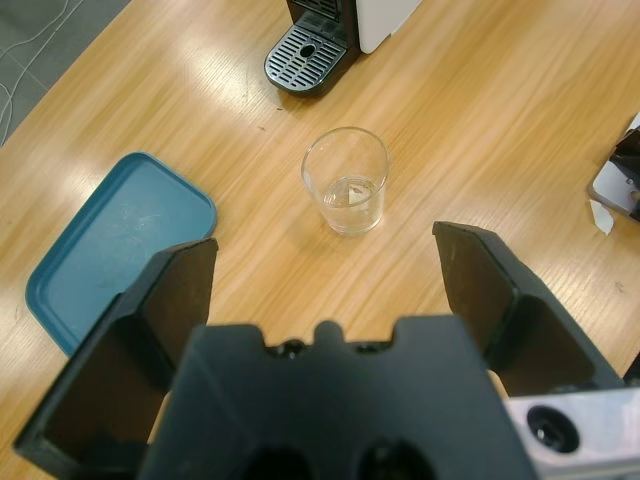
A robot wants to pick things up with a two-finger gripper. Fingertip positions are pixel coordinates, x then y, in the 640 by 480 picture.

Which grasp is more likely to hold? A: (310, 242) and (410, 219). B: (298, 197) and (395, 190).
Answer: B

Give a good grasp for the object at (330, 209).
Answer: [[300, 190], [396, 164]]

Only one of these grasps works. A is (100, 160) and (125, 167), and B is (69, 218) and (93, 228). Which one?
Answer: B

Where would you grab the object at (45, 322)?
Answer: [[84, 196], [99, 223]]

